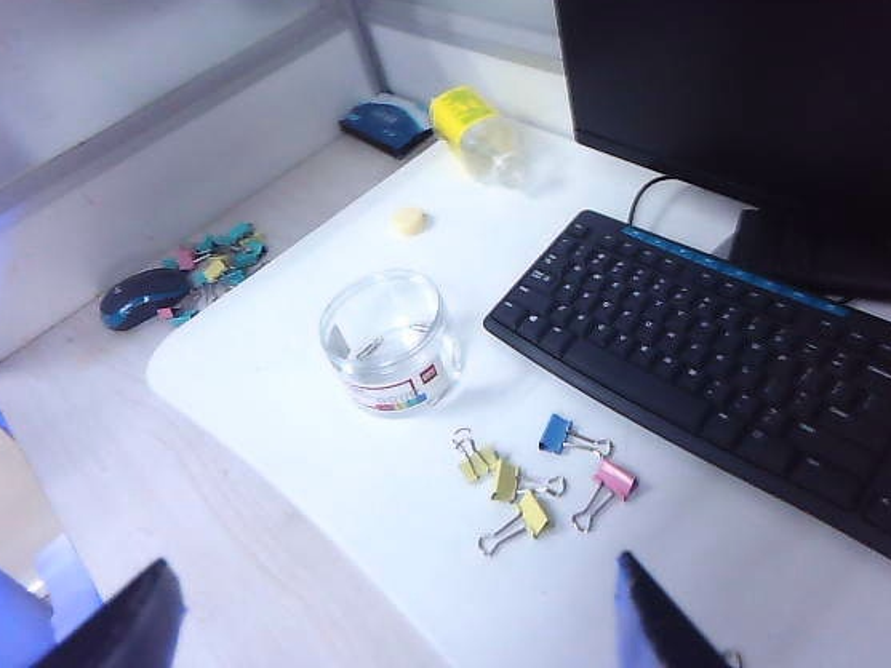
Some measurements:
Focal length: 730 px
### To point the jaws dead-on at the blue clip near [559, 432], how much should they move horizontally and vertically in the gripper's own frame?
right by 6.5 cm, then down by 27.8 cm

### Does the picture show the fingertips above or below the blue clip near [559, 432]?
below

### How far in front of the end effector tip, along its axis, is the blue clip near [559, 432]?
32.2 cm

